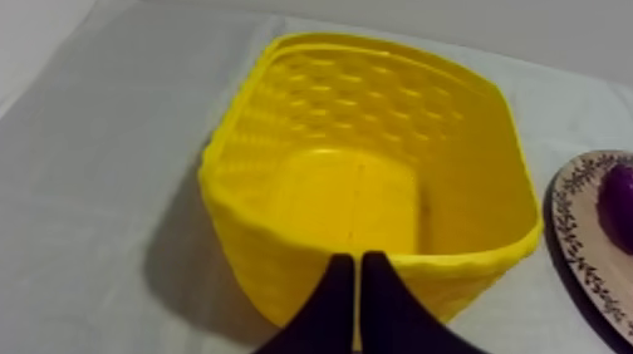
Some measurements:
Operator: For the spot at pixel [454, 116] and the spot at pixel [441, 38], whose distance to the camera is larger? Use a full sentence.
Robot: Of the spot at pixel [454, 116] and the spot at pixel [441, 38], the one sitting further away is the spot at pixel [441, 38].
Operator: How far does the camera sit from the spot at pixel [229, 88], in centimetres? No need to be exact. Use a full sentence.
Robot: Relative to the camera, the spot at pixel [229, 88] sits at a depth of 51 cm.
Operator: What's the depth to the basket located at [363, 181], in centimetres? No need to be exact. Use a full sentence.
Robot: The basket located at [363, 181] is at a depth of 43 cm.
